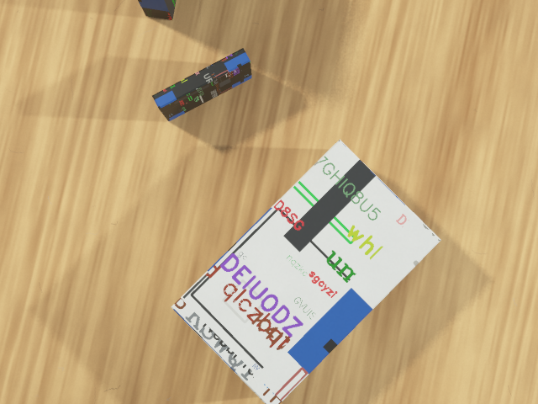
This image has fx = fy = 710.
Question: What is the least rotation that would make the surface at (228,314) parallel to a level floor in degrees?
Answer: 0 deg

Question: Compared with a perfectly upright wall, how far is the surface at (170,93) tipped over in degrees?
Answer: 89 deg

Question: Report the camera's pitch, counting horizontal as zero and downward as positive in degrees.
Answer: 86 deg

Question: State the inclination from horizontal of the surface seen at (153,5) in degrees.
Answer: 90 deg

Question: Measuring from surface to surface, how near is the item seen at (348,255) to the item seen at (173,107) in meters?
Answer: 0.07 meters

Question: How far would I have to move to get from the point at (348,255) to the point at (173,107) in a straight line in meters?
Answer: 0.14 meters

